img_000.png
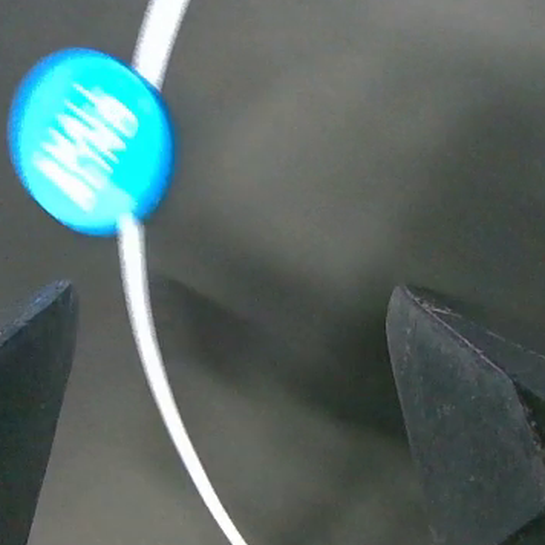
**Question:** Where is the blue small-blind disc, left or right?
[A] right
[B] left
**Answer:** B

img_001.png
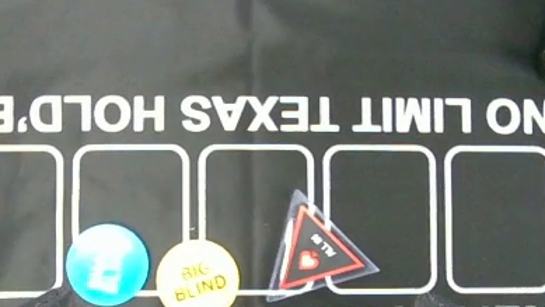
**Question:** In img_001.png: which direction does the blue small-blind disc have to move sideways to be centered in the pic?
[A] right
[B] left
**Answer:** A

